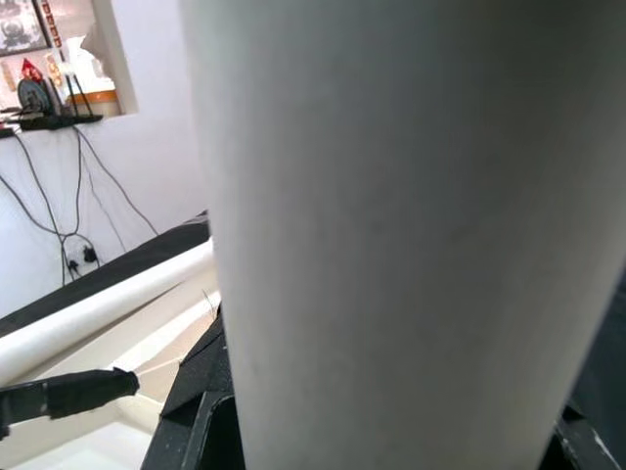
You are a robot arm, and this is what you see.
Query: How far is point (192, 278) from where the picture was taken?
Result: about 47.0 cm
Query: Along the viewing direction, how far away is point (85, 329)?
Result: about 37.2 cm
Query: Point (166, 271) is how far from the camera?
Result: about 45.1 cm
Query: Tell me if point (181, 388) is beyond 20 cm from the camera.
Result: no
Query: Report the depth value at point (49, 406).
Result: about 24.9 cm
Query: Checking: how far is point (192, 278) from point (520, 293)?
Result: about 45.8 cm
